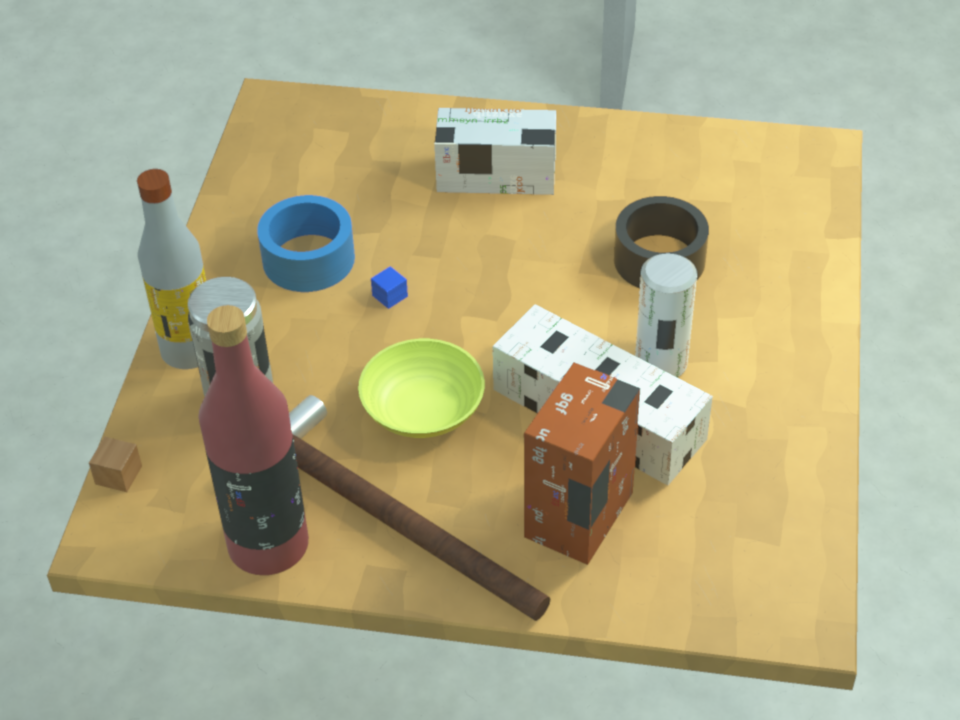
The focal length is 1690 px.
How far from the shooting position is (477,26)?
361.6cm

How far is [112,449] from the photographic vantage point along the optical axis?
1.611 metres

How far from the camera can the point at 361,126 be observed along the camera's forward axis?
197.6 centimetres

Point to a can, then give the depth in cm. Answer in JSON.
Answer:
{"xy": [666, 312], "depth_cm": 162.2}

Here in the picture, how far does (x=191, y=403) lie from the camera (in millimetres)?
1693

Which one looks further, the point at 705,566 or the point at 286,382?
the point at 286,382

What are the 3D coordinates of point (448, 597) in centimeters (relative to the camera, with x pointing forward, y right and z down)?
(153.1, -2.8, 21.5)

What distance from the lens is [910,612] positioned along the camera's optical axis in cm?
260.0

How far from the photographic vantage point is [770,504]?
5.229 ft

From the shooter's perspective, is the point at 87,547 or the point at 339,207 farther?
the point at 339,207

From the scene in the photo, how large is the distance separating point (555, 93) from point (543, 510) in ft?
6.732

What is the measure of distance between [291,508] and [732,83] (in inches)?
86.46

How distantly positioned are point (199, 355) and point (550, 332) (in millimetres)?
340

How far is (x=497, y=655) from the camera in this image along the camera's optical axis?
2.563m

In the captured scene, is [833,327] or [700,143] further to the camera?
[700,143]

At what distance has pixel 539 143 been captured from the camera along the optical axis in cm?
183.9

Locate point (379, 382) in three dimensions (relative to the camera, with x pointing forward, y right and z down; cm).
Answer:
(168.7, -10.0, 2.2)

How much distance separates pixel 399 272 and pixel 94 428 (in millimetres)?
1230
